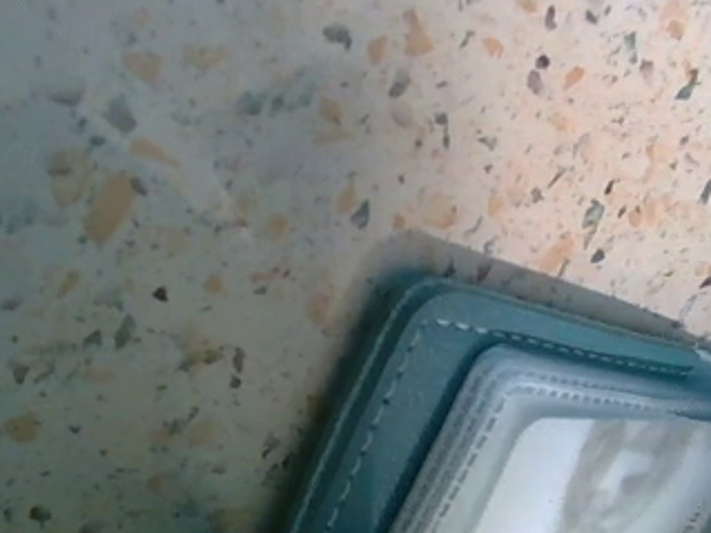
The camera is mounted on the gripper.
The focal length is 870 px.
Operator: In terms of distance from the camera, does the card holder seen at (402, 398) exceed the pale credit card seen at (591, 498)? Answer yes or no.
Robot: no
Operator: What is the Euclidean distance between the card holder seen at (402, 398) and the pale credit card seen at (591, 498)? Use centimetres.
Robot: Roughly 3.8cm.
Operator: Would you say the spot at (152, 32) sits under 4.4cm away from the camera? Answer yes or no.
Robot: no
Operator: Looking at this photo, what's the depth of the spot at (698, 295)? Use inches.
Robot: Somewhere near 4.8in.
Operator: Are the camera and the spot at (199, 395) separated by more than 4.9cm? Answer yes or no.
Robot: yes
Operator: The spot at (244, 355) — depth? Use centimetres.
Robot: Approximately 8.0cm.
